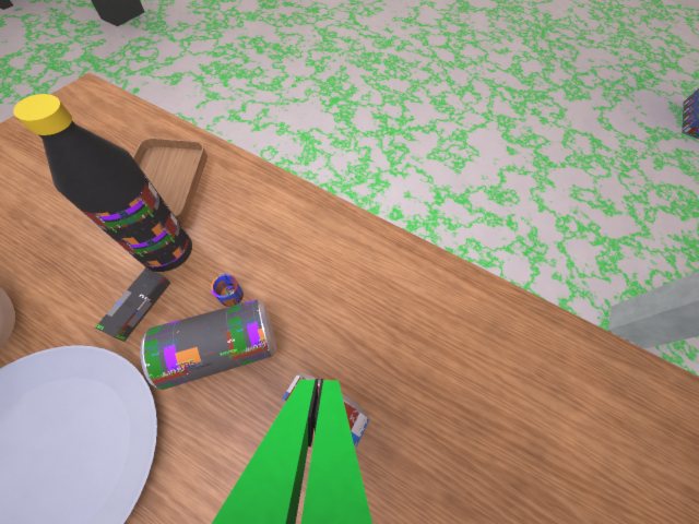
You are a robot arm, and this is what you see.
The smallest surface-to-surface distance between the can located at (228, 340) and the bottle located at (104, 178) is 8.9 cm.
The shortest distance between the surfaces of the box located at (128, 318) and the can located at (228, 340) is 4.2 cm.
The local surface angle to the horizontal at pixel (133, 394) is 25 deg.
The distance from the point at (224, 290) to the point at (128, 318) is 10.6 cm.
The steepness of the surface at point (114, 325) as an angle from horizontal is 1 deg.
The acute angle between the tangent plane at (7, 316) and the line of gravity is 19 deg.
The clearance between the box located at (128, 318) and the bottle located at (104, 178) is 0.5 cm.
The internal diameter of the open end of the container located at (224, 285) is 2.6 cm.
